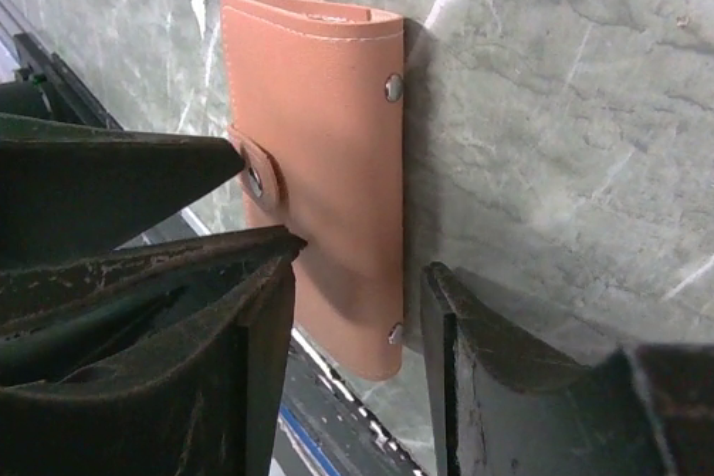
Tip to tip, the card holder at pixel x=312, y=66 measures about 10.6 centimetres.
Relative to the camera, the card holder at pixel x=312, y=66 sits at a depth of 13.3 centimetres.
